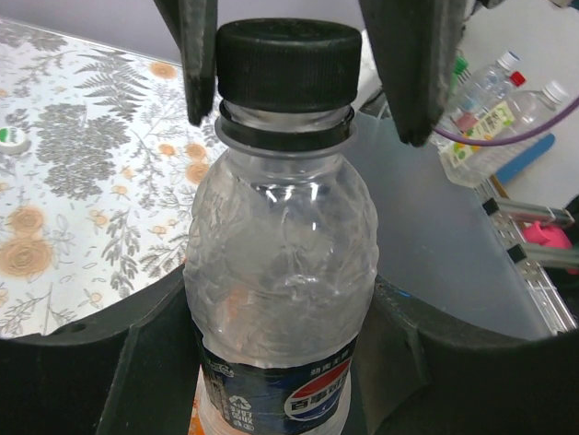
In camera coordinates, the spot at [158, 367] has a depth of 0.083 m.
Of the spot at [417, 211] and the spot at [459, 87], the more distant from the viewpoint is the spot at [459, 87].
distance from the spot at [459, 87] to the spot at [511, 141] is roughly 0.189 m
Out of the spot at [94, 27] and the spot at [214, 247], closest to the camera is the spot at [214, 247].
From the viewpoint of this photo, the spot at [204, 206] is 0.087 m away.
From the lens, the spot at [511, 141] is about 0.617 m away.
